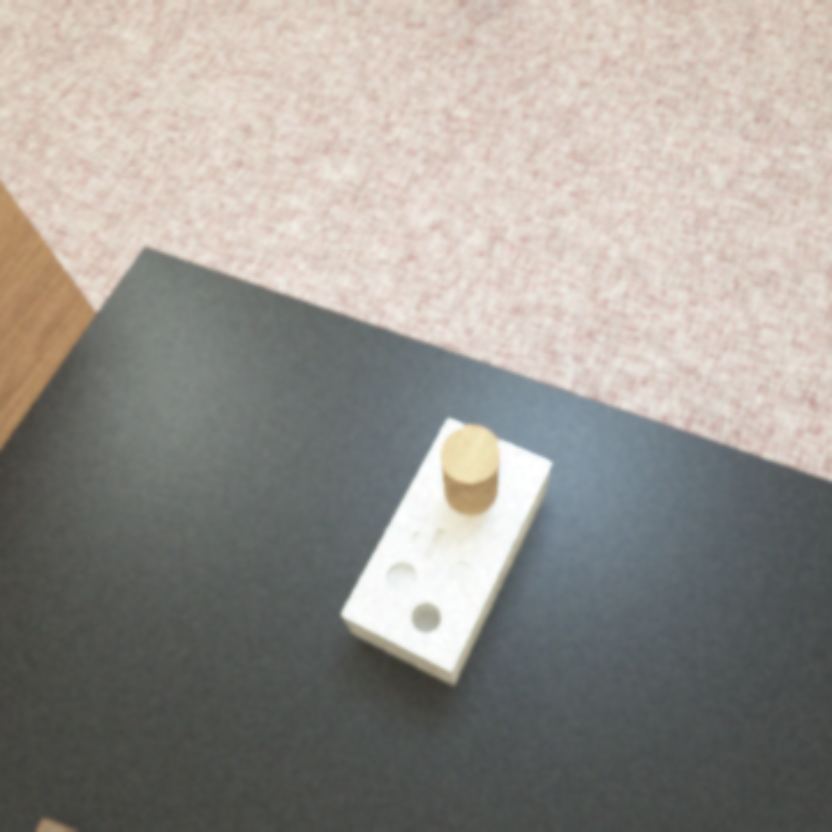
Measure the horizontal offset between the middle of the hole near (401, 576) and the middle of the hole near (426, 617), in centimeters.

4 cm.

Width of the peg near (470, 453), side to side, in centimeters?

4 cm.

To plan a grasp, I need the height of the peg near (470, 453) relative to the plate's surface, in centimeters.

7 cm.

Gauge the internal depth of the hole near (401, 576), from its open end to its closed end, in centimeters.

1 cm.

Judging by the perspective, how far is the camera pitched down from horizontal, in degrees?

63°.

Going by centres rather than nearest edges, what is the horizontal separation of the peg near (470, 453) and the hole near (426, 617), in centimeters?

11 cm.

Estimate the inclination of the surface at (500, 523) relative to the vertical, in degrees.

89°.

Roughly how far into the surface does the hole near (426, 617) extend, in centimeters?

3 cm.

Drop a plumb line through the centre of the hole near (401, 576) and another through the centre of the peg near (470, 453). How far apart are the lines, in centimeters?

9 cm.

